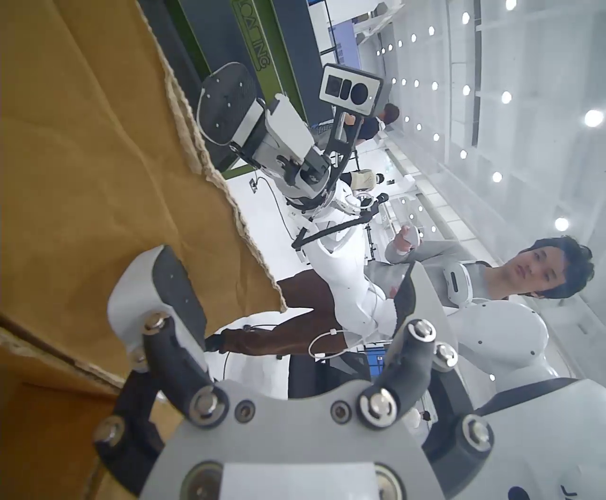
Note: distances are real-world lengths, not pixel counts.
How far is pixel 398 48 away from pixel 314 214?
768.6 centimetres

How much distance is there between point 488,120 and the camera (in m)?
3.915

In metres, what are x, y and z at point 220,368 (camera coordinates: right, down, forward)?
(-0.451, 0.709, 1.355)

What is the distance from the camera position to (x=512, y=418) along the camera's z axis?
0.270m

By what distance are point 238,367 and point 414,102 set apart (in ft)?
23.342

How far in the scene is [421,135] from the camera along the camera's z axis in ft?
18.989

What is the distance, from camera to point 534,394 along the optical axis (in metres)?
0.276

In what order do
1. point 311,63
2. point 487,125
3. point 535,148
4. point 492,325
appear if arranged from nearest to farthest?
point 492,325 → point 311,63 → point 535,148 → point 487,125

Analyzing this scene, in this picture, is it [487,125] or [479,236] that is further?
[479,236]

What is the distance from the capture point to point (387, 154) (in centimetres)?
643.3

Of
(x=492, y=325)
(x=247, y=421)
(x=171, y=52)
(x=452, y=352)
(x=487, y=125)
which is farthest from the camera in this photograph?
(x=487, y=125)

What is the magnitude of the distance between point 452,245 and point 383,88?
0.921 metres

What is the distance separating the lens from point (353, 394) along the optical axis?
6.0 cm

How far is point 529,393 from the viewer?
0.285 metres

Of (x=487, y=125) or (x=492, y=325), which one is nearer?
(x=492, y=325)

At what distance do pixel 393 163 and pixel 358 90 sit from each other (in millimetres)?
7049

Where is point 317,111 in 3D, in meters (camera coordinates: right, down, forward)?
(0.108, -0.677, 1.075)

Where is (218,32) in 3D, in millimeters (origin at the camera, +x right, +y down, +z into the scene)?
(-312, -891, 863)

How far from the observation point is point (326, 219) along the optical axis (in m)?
0.313

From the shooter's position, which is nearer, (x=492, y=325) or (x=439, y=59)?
(x=492, y=325)

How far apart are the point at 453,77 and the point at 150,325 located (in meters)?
6.421

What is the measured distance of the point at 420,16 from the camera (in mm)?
4411

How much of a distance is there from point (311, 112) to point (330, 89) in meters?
0.990
